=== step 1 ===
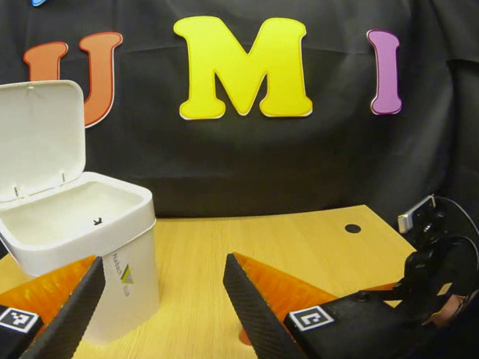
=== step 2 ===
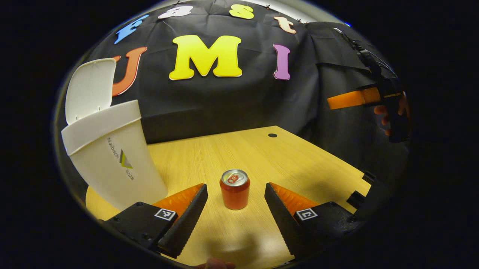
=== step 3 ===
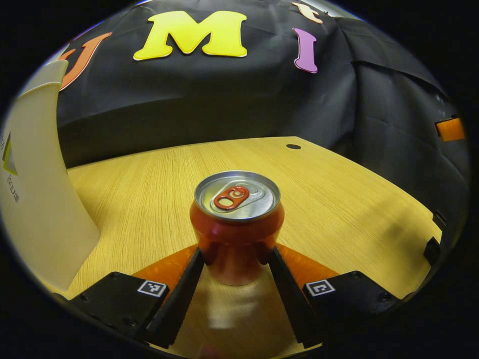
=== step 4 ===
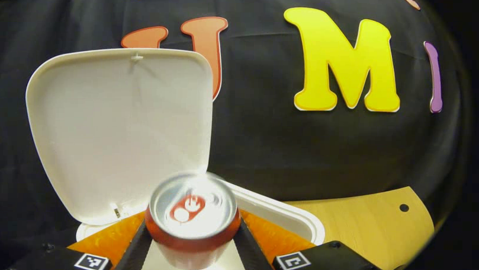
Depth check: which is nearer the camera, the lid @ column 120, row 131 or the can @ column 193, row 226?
the can

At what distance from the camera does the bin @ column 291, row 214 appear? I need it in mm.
roughly 178mm

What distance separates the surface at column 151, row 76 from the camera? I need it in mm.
roughly 150mm

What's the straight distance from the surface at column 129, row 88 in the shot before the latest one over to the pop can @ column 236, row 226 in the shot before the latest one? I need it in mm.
roughly 496mm

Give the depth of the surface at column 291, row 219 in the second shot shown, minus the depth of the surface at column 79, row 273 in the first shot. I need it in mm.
-40mm

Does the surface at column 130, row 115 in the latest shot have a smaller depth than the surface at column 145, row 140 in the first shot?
yes

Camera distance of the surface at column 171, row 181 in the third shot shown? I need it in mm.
roughly 298mm

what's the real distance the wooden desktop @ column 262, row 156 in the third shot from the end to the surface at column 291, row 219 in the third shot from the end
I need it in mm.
roughly 390mm

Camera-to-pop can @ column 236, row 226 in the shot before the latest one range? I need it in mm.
roughly 84mm

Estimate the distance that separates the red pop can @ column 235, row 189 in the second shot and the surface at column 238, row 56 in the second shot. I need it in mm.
roughly 640mm

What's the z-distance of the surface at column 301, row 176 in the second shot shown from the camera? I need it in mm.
roughly 337mm

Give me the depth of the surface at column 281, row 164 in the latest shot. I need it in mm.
roughly 487mm

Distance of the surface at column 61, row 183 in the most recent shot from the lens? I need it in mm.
roughly 102mm

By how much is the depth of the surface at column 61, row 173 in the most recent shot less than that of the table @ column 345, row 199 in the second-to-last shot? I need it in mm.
156mm

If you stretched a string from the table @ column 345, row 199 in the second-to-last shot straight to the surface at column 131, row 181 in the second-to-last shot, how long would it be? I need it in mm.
roughly 442mm

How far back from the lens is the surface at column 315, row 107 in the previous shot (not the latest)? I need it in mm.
roughly 578mm

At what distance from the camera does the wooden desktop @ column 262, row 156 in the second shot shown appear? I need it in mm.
roughly 451mm

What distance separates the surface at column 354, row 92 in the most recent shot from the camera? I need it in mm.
roughly 415mm

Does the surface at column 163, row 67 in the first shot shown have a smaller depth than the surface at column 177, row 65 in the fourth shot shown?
no

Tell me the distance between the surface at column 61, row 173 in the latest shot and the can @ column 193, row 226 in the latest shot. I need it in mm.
roughly 122mm

